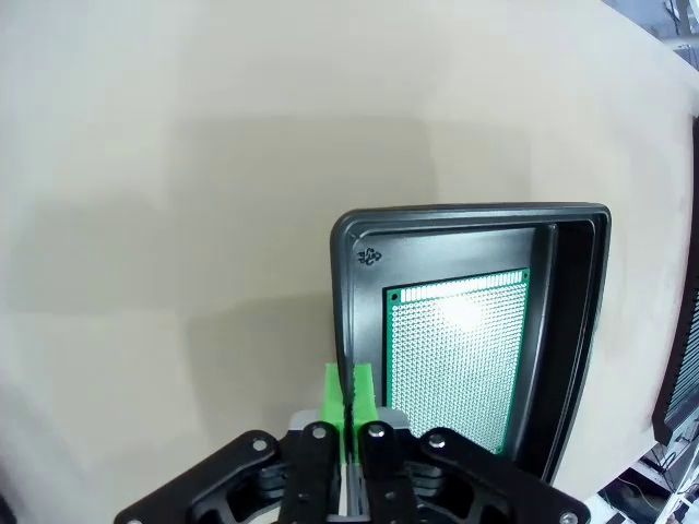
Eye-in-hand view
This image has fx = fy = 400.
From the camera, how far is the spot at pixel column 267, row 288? 20.1 cm
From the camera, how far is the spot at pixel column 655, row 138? 30.1 cm
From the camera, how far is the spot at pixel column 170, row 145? 16.9 cm
